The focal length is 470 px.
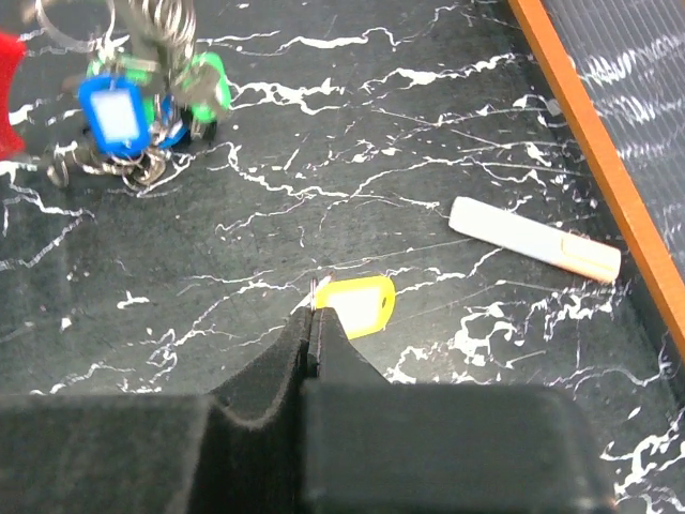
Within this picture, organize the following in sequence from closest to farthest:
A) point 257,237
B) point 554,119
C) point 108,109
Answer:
point 108,109 → point 257,237 → point 554,119

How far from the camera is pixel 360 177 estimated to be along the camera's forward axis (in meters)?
0.30

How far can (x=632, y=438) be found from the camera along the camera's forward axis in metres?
0.28

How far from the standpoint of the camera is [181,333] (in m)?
0.25

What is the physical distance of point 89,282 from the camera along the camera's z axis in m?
0.25

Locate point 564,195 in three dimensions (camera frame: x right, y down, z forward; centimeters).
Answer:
(15.7, -4.4, 32.9)

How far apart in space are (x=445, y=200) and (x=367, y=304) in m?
0.16

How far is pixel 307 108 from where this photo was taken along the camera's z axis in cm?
31.0

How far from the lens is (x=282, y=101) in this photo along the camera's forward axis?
30.9 cm

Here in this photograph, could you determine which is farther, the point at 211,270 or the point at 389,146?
the point at 389,146

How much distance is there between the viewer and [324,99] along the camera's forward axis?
31.5 centimetres

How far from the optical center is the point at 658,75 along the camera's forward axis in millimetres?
380

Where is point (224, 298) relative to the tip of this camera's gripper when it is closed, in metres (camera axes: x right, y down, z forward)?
(-0.058, 0.004, 0.114)

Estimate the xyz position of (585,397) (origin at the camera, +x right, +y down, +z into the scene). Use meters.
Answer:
(0.151, 0.087, 0.287)

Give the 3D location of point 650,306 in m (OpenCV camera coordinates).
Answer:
(0.210, 0.034, 0.316)

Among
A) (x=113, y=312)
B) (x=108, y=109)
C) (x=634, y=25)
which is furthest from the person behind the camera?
(x=634, y=25)

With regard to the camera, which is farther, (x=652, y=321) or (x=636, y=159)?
(x=636, y=159)

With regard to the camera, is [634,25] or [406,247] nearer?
[406,247]

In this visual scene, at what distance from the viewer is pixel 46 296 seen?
9.64 inches

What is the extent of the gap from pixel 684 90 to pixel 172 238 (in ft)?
1.36

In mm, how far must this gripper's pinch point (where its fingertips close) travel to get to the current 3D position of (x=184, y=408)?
116

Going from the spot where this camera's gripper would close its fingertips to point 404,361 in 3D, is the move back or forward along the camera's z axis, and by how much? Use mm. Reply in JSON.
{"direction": "forward", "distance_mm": 123}

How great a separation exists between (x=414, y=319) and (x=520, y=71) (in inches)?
8.54

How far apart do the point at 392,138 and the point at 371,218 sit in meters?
0.06

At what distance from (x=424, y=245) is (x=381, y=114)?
9.8 cm

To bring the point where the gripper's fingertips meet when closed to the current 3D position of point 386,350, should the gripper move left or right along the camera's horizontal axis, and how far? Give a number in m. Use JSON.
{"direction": "right", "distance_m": 0.035}

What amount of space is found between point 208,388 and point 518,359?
185 mm
